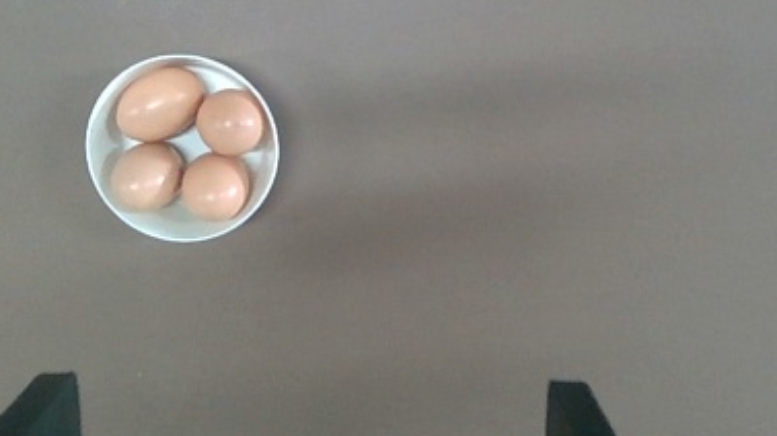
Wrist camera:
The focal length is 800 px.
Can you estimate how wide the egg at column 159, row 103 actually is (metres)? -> 0.059
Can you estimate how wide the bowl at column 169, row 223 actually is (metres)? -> 0.121
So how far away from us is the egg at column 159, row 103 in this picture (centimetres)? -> 49.6
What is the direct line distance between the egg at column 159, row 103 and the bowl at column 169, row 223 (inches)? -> 3.0
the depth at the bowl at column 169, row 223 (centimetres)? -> 50.8
